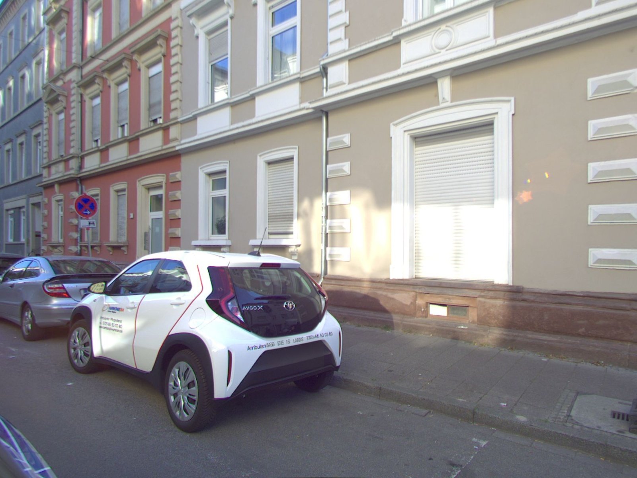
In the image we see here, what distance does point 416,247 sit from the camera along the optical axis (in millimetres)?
6912

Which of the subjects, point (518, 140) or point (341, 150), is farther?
point (341, 150)

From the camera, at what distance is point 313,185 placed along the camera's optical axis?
27.3 ft

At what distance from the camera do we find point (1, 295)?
25.1 ft

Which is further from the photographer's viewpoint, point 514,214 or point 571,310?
point 514,214

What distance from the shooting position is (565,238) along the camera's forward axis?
525 centimetres

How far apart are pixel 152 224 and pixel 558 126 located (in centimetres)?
1169

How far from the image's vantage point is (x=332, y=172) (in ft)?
25.4

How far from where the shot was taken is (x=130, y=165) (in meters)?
13.4

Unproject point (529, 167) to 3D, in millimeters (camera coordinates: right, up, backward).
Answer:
(2950, 965, -5500)

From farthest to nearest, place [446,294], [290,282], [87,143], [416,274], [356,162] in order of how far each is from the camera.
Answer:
1. [87,143]
2. [356,162]
3. [416,274]
4. [446,294]
5. [290,282]

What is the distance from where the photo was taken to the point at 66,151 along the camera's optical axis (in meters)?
16.9

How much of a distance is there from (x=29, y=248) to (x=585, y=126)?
2358 centimetres

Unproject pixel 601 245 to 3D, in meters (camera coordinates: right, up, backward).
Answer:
(3.60, -0.09, -4.98)

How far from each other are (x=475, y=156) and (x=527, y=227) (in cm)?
141

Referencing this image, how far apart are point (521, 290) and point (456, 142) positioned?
98.0 inches

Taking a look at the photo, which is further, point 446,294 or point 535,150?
point 446,294

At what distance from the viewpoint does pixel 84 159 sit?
52.5 feet

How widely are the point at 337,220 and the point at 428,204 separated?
1789 millimetres

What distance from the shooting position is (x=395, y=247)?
22.5 feet

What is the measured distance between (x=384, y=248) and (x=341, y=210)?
1.18m

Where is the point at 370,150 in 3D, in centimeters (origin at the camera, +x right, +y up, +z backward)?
(95, 156, -723)

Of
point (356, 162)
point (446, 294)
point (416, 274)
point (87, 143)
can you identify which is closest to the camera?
point (446, 294)
